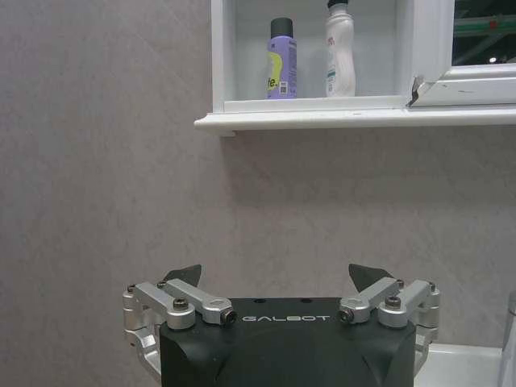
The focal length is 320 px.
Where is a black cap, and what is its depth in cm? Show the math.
Pixel: (282, 26)
Edge pixels: (271, 28), (293, 28)
Size in the image = 293 - 271 = 22 px
Physical size ≈ 3.2 cm
Distance = focal length · physical size / size in the image = 320 · 3.2 / 22 = 46.5 cm
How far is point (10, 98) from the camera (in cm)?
63.6
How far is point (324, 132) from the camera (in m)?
0.544
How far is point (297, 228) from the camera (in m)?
0.568
